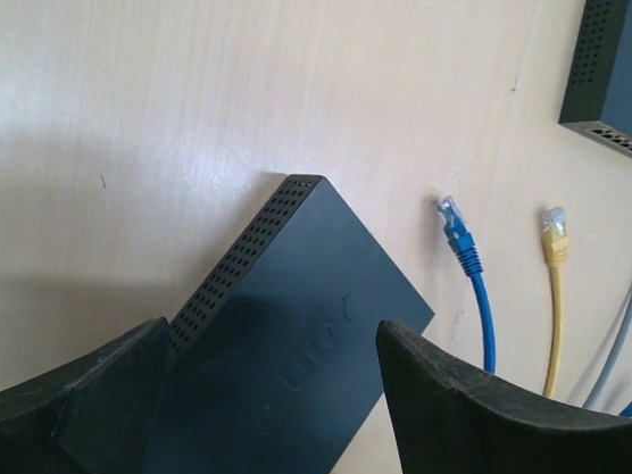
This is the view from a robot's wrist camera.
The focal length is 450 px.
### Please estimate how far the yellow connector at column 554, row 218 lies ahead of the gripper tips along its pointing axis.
13.4 centimeters ahead.

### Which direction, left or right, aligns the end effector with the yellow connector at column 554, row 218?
Confirmed: right.

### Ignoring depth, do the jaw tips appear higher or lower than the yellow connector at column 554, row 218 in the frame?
In the frame, the jaw tips appear lower than the yellow connector at column 554, row 218.

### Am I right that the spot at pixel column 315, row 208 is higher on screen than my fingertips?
Yes.

